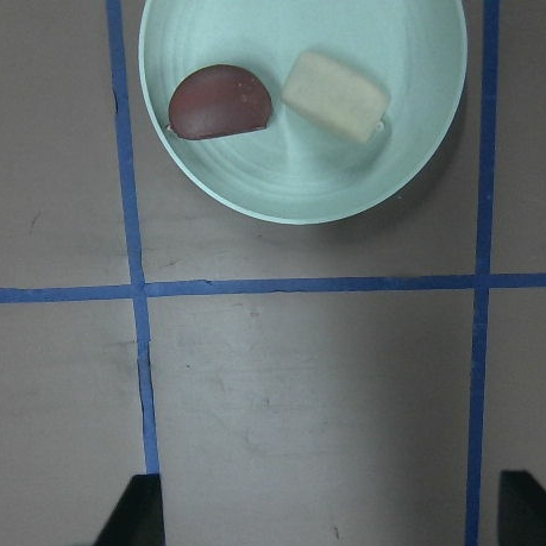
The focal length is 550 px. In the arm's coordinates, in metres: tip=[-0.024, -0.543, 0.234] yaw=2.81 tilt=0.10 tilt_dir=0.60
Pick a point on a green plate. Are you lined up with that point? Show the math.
Green plate: at (289, 173)
Going straight down, the gripper lands at: (320, 308)
Error right in the picture ≈ -0.021 m
Error up in the picture ≈ 0.094 m
Picture right, in the arm's axes = (cos(yaw), sin(yaw)) = (cos(2.81), sin(2.81)) = (-0.946, 0.326)
Picture up, in the arm's axes = (-sin(yaw), cos(yaw)) = (-0.326, -0.946)
Move = error right × picture right + error up × picture up = -0.021 × (-0.946, 0.326) + 0.094 × (-0.326, -0.946) = (-0.011, -0.096) m
Target = tip + move = (-0.024, -0.543) + (-0.011, -0.096) = (-0.035, -0.639) m
Length of the move = √((-0.011)² + (-0.096)²) = 0.097 m
Lined up (within 0.02 m)? 0.097 ≥ 0.02, so no
